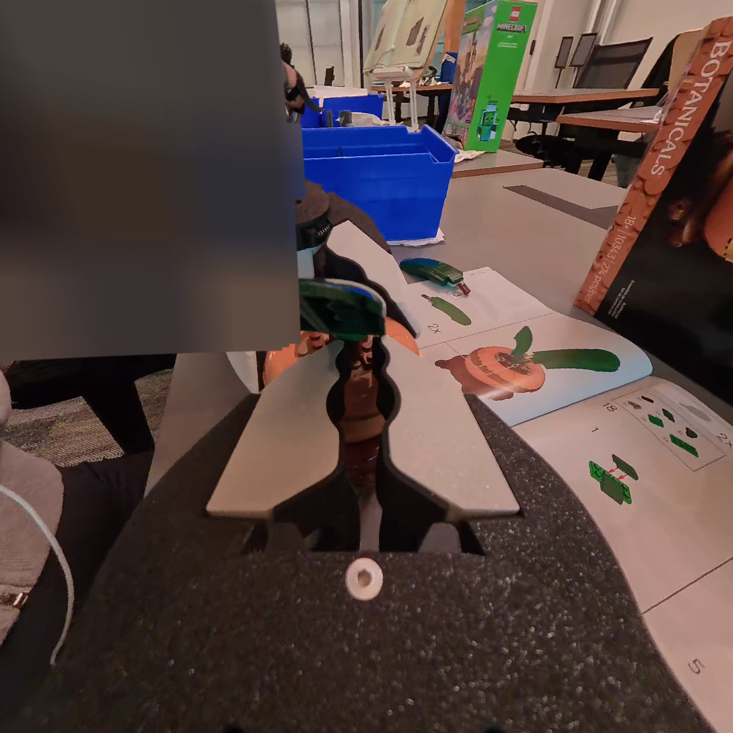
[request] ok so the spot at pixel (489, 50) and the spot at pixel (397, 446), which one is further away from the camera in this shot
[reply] The spot at pixel (489, 50).
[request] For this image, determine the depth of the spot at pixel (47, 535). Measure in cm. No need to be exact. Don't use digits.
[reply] Twenty centimetres.
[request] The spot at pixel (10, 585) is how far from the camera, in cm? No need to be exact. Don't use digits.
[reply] Seventeen centimetres.
